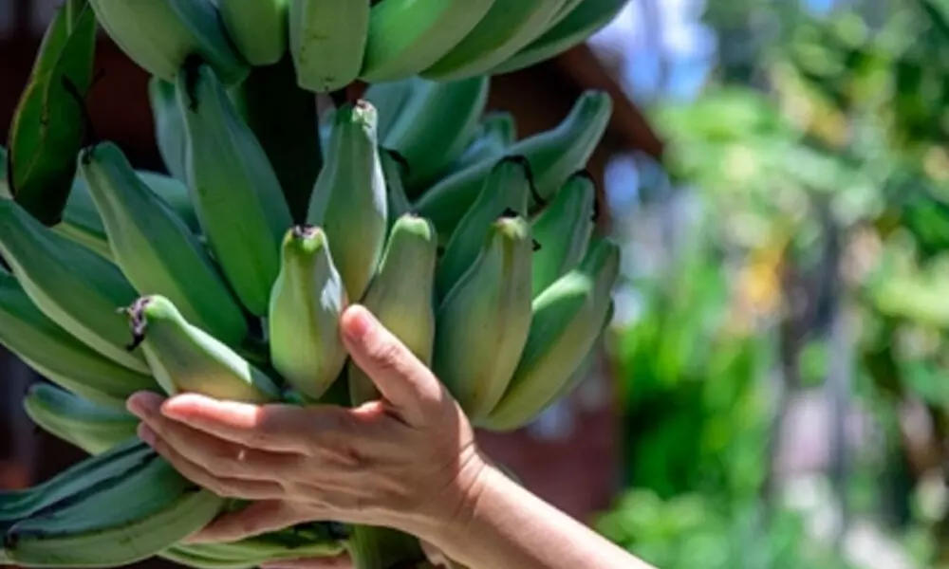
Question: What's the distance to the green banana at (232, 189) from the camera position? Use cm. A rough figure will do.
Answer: 116

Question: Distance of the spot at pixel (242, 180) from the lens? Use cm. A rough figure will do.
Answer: 116

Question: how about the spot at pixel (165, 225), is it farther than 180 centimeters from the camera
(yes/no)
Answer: No.

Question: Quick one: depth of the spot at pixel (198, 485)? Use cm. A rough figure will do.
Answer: 114

